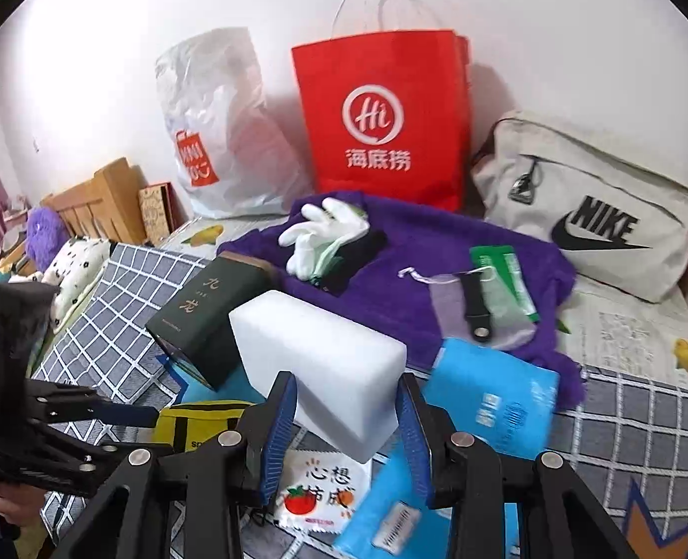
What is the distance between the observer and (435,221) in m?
0.39

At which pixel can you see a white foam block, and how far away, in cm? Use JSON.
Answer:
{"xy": [319, 356], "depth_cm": 10.9}

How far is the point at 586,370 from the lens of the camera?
0.666 ft

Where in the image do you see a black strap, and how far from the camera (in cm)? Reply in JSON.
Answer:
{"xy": [477, 302], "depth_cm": 28.3}

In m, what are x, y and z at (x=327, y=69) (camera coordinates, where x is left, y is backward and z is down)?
(0.023, -0.351, -0.290)

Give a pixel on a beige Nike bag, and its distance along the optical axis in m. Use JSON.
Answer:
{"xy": [589, 202], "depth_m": 0.270}

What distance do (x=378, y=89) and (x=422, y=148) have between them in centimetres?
9.9

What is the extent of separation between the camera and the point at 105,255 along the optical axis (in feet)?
3.26

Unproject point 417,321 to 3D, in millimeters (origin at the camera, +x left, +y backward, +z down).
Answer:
(-69, -281, 39)

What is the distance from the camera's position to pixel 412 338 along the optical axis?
236mm

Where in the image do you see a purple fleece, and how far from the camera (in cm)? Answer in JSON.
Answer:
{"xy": [389, 282], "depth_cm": 33.2}

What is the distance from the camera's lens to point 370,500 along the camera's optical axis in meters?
0.13

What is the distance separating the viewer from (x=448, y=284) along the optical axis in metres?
0.31

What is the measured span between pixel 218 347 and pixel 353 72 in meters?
0.37

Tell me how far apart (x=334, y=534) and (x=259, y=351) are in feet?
0.45

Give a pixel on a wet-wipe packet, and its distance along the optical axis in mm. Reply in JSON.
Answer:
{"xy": [324, 491], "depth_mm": 172}

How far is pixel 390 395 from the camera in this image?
109 mm

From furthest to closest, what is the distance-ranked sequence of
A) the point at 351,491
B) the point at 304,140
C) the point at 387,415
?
the point at 304,140, the point at 351,491, the point at 387,415

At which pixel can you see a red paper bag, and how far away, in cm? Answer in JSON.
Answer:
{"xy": [384, 117], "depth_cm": 36.4}

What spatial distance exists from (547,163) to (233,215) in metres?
0.49

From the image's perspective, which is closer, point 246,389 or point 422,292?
point 246,389

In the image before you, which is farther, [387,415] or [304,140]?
[304,140]

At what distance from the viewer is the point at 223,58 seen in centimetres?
33.0
